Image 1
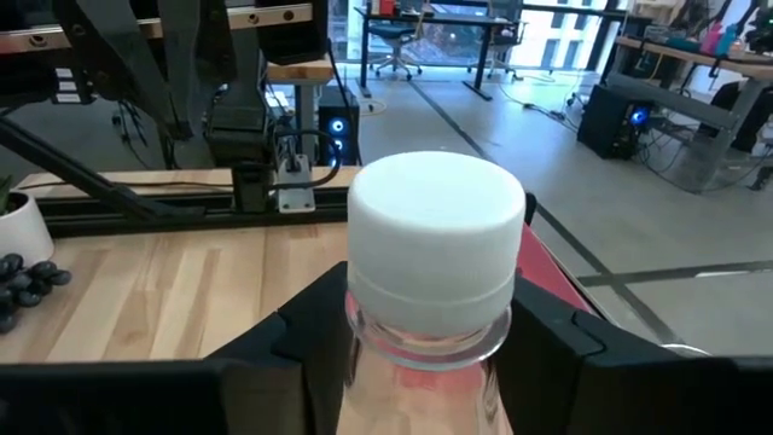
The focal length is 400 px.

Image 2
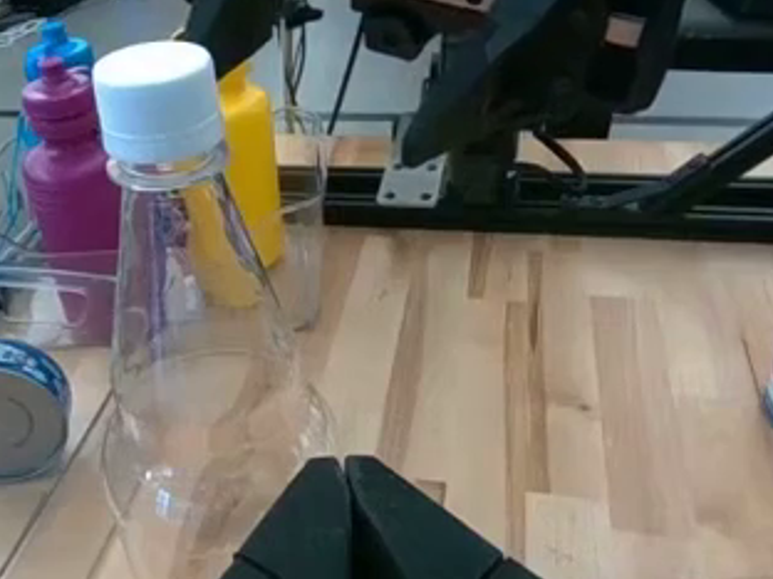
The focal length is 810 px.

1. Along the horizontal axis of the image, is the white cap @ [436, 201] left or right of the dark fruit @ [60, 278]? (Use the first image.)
right
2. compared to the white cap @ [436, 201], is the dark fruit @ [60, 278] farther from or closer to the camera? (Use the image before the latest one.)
farther
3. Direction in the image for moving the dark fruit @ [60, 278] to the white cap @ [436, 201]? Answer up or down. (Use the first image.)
up
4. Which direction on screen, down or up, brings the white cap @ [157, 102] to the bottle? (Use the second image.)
down
